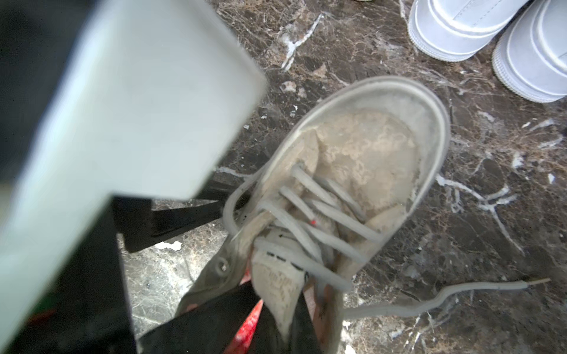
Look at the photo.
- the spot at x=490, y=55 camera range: 0.20 meters
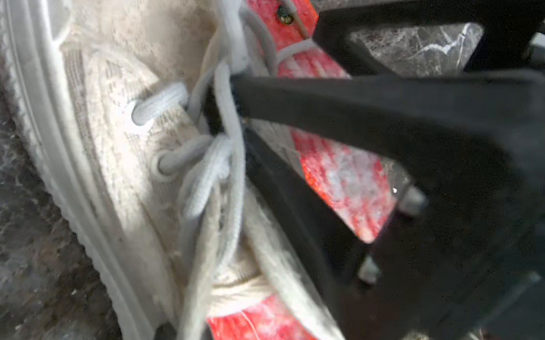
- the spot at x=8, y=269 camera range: 0.11 meters
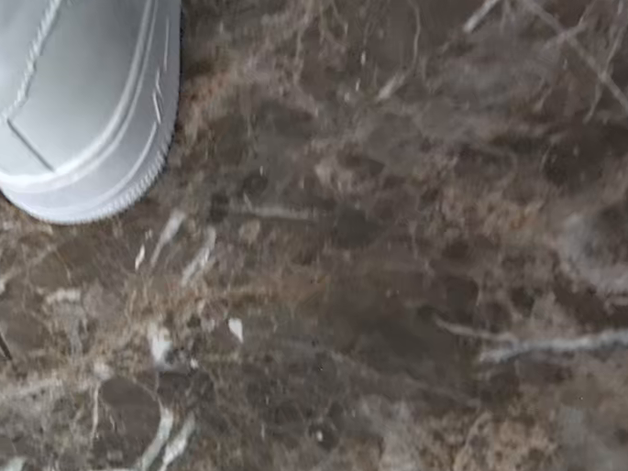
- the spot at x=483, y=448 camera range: 0.21 meters
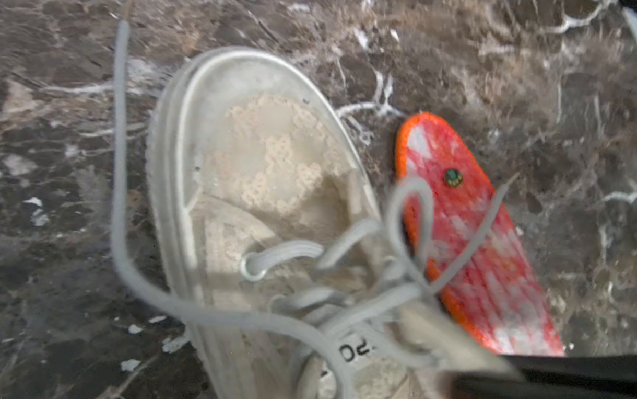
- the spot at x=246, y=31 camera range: 0.21 meters
